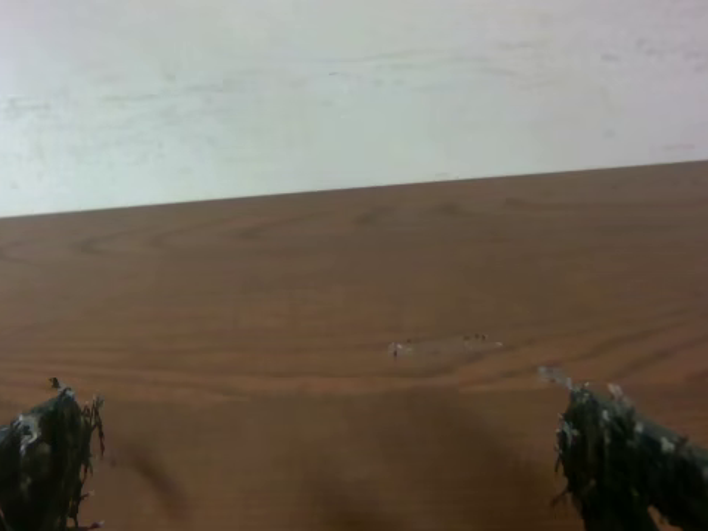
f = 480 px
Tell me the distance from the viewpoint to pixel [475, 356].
0.350 meters
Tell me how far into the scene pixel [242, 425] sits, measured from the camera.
0.307 meters
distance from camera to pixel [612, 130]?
0.590 meters
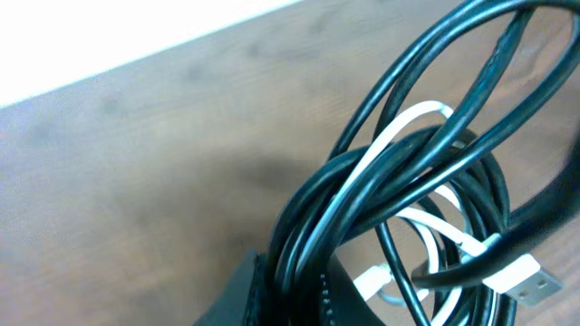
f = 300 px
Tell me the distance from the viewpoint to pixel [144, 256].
0.252 meters
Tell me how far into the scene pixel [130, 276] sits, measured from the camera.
0.244 meters
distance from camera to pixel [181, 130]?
0.326 meters
